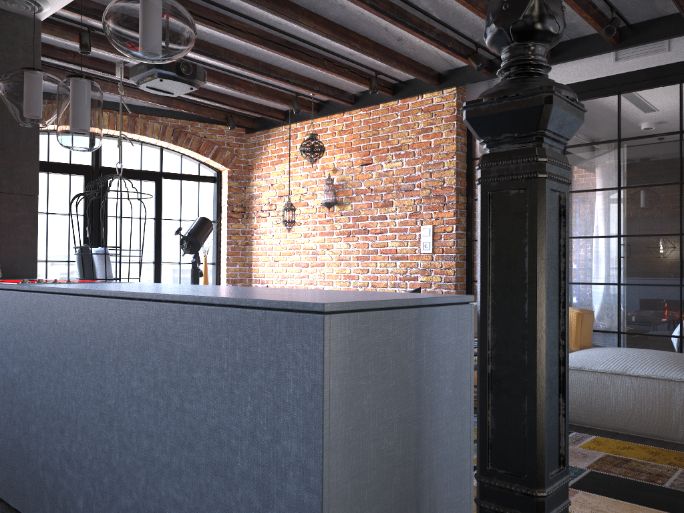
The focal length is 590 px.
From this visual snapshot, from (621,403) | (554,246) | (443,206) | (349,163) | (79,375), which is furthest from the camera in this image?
(349,163)

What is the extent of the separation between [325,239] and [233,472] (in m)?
5.09

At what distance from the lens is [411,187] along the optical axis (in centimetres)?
566

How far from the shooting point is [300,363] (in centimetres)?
122

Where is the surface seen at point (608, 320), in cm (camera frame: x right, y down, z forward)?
(209, 47, 465)

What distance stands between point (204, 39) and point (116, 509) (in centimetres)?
390

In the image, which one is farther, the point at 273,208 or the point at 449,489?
the point at 273,208

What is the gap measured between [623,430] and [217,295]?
110 inches

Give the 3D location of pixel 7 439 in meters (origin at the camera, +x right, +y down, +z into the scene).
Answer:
(-1.27, 0.68, 2.25)

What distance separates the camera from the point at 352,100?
6086 mm

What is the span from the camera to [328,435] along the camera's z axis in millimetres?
1186

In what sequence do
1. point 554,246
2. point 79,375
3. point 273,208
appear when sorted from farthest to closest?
1. point 273,208
2. point 79,375
3. point 554,246

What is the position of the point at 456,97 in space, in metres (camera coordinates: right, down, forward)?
(1.04, -1.47, 5.36)

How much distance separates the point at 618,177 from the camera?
4611 millimetres

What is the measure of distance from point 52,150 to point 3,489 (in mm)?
43124

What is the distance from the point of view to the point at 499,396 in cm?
124

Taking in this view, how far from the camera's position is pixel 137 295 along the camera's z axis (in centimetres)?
165

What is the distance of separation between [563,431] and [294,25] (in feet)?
12.7

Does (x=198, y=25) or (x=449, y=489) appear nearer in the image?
(x=449, y=489)

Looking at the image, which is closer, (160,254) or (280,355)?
(280,355)

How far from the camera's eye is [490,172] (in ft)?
4.11

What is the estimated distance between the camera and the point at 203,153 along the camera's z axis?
699 centimetres

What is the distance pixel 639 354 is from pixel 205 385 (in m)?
3.11
